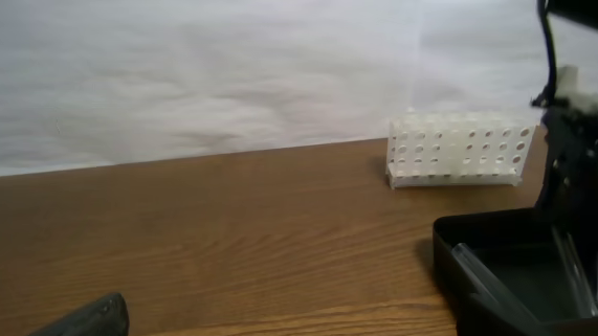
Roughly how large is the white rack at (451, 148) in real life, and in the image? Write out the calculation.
Real size ~ 18.7 cm
Edges: (387, 150), (528, 148)
Size in pixels = sqrt((528 - 387)**2 + (150 - 148)**2) = 141 px
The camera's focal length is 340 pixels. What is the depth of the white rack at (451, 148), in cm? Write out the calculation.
Distance from the camera = focal length * real size / size in pixels = 340 * 18.7 / 141 = 45.1 cm
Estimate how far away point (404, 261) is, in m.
0.358
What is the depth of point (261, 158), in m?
0.611
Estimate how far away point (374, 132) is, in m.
0.647
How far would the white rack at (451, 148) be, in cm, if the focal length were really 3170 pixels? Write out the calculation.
Distance from the camera = focal length * real size / size in pixels = 3170 * 18.7 / 141 = 420.4 cm
